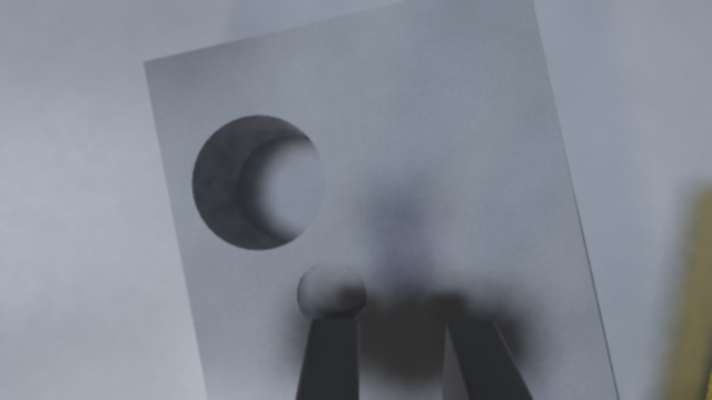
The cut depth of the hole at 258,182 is 4.2 centimetres.
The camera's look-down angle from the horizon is 86°.
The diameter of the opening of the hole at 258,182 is 3.8 centimetres.
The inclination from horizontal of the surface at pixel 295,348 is 0°.
